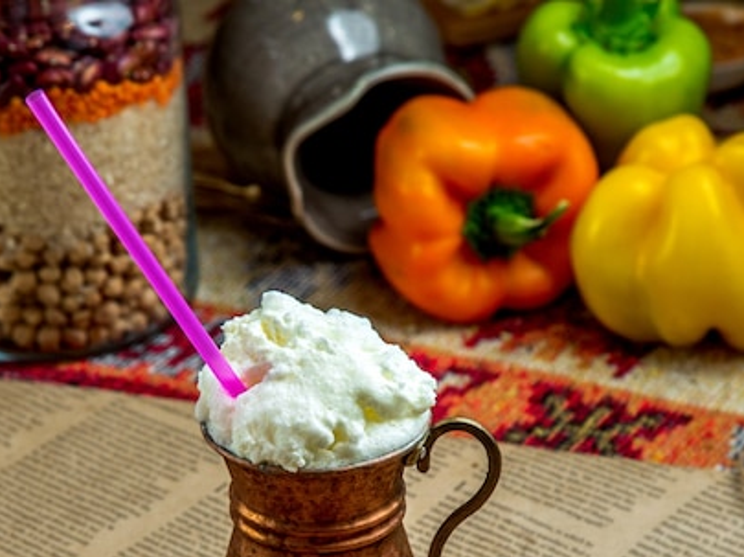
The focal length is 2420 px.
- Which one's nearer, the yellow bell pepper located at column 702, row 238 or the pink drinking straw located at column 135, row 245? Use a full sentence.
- When the yellow bell pepper located at column 702, row 238 and the pink drinking straw located at column 135, row 245 are compared by distance to the camera, the closer is the pink drinking straw.
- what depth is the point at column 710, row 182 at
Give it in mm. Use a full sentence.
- The point at column 710, row 182 sits 988 mm from the camera.
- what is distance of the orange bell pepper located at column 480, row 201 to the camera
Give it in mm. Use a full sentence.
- From the lens, the orange bell pepper located at column 480, row 201 is about 1045 mm away.
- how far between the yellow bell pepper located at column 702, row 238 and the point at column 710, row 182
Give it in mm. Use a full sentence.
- The point at column 710, row 182 lies at a distance from the yellow bell pepper located at column 702, row 238 of about 24 mm.
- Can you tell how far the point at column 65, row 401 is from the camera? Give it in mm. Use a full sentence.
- The point at column 65, row 401 lies at roughly 978 mm from the camera.
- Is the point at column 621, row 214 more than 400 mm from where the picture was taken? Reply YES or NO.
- YES
